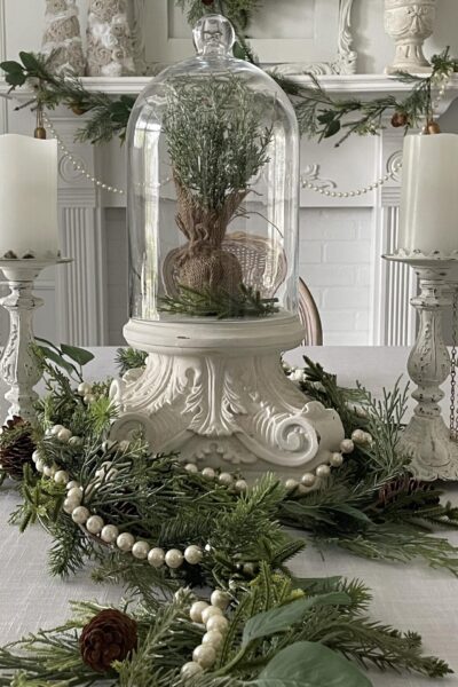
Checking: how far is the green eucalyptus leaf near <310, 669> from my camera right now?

1.05 metres

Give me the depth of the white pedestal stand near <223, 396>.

1.56 metres

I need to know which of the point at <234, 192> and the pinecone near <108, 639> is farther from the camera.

The point at <234, 192>

